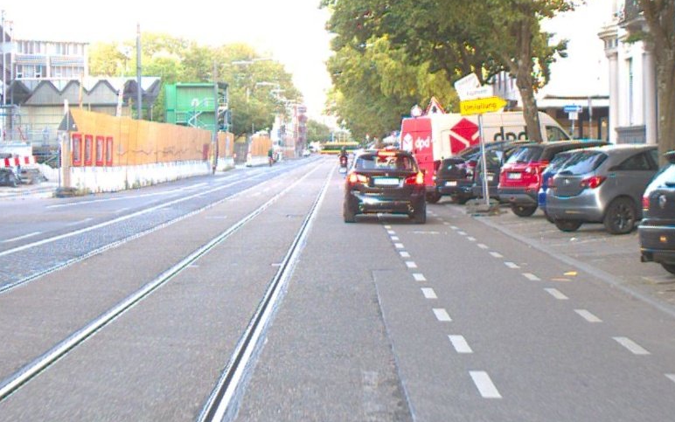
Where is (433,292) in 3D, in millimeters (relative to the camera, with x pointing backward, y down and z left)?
(-15438, 844, -1045)

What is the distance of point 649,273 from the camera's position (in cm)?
1727

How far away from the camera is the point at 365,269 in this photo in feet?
61.0

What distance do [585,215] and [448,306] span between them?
433 inches

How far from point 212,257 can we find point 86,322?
810 cm

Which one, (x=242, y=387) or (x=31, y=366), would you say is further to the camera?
(x=31, y=366)

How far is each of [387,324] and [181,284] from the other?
4601 mm

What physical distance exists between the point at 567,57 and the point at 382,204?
27.4 meters

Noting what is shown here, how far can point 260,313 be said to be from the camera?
44.4 feet

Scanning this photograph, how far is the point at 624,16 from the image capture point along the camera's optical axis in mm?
43653

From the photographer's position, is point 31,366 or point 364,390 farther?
point 31,366

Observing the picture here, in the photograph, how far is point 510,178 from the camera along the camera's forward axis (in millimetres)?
31469

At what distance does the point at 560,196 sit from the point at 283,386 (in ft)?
54.0

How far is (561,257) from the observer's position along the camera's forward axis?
20.3m

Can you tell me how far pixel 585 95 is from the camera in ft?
220

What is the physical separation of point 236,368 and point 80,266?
31.8 feet

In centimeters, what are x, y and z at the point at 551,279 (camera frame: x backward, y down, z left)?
(-1696, 78, -255)

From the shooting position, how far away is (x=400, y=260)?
20158 millimetres

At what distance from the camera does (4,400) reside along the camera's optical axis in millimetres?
8966

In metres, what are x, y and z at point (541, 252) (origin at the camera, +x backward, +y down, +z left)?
(-21.82, 0.61, -3.13)
